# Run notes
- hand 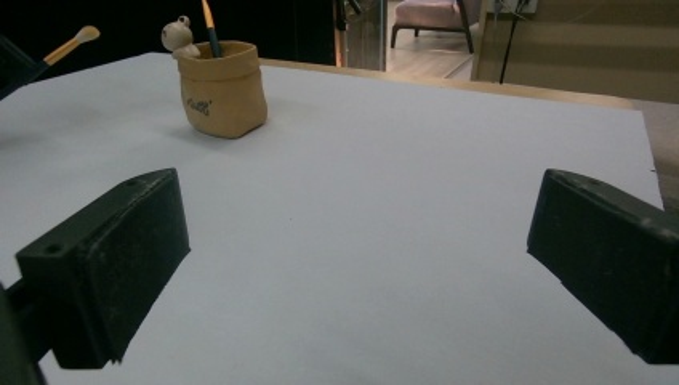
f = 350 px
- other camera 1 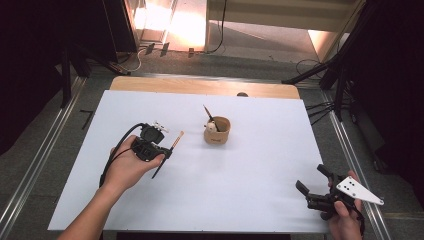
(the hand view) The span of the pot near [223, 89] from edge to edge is 0.078 meters.
